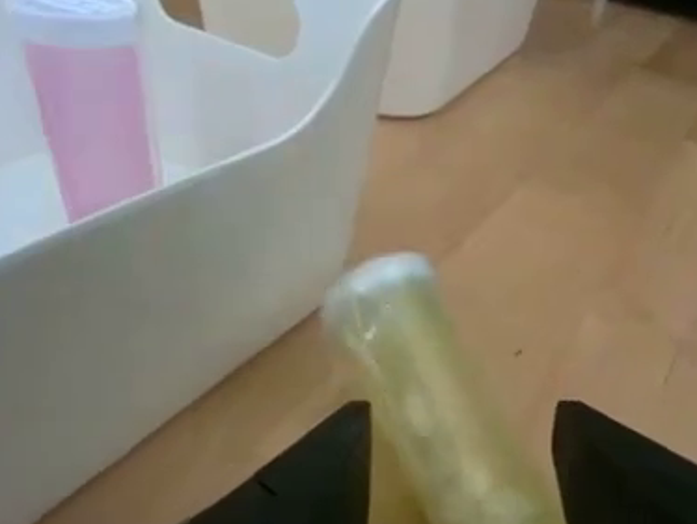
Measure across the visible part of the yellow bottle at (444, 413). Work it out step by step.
True span ≈ 2.2 cm
Endpoints: (390, 443), (487, 391)
Span in the image = sqrt((487 - 390)^2 + (443 - 391)^2) = 110 px
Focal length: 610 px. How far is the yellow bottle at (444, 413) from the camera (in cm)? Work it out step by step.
Distance = focal length * true span / span in the image = 610 * 2.2 / 110 = 12.2 cm
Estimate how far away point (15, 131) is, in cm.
19.9
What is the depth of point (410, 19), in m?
0.246
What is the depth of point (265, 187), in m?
0.112
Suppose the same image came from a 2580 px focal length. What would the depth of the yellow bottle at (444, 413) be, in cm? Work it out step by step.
Distance = focal length * true span / span in the image = 2580 * 2.2 / 110 = 51.6 cm
